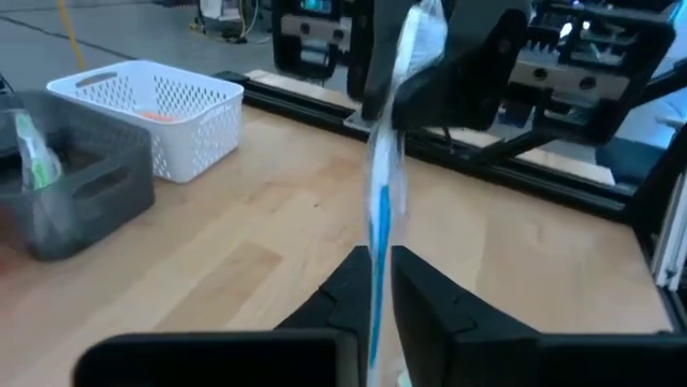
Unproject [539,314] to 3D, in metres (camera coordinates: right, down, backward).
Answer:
(0.186, 0.113, -0.332)

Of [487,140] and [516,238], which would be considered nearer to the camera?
[516,238]

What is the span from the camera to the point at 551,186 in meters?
0.501

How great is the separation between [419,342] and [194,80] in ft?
1.724

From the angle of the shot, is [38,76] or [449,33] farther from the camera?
[38,76]

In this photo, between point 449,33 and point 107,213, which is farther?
point 107,213

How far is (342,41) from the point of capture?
0.181 m

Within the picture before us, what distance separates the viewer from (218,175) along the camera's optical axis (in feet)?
1.481

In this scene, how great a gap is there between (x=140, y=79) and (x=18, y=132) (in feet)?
0.594

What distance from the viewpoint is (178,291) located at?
30.3 cm

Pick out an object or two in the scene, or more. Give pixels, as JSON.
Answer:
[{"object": "handle", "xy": [376, 284]}]

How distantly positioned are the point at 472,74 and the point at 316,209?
29.0cm

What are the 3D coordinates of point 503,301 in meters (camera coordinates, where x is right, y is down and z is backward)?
(0.155, 0.102, -0.339)

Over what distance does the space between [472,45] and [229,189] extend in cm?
35.6

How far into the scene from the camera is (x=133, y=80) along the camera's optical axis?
1.669ft

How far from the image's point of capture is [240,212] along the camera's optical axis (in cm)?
39.8

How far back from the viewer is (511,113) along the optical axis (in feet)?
0.583

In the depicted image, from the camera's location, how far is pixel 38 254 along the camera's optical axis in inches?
11.97
